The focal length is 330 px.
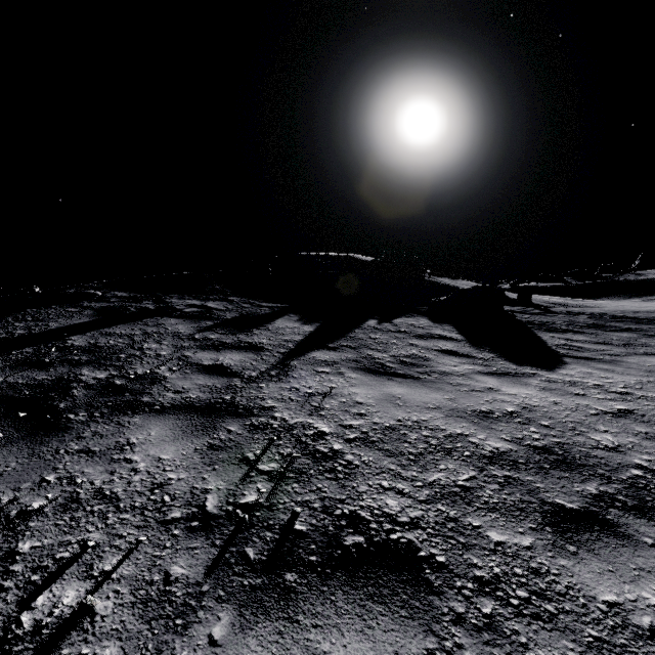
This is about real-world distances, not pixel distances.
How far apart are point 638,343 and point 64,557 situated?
34.4 feet

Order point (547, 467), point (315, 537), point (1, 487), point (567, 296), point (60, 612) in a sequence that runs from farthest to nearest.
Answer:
point (567, 296) → point (547, 467) → point (1, 487) → point (315, 537) → point (60, 612)

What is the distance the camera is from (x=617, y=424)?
3.30 metres

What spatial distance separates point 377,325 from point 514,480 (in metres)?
5.38

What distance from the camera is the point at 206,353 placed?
511 centimetres

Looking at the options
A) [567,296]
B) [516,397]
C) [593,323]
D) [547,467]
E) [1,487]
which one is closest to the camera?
[1,487]

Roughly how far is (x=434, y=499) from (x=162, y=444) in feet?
7.23

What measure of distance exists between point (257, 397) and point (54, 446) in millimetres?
1806

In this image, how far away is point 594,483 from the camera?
2.42m

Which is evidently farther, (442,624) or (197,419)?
(197,419)

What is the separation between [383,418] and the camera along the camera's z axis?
11.0 ft

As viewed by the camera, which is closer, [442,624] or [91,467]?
[442,624]

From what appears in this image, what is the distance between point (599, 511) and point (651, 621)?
29.0 inches

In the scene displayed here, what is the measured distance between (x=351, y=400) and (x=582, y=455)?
2132 mm

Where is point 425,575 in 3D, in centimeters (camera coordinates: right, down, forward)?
(51, 129, 170)

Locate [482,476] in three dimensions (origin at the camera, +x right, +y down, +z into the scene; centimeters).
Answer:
(117, 113, 248)

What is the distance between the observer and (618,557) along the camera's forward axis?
1.82 m

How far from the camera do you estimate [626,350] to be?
271 inches

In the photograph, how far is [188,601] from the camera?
1.54 m

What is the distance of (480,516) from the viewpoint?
2.09m

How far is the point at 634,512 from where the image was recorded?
2150 millimetres

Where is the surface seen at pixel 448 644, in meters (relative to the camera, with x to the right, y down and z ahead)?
(0.52, 1.35, 1.40)

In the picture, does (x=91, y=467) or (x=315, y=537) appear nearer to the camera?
(x=315, y=537)
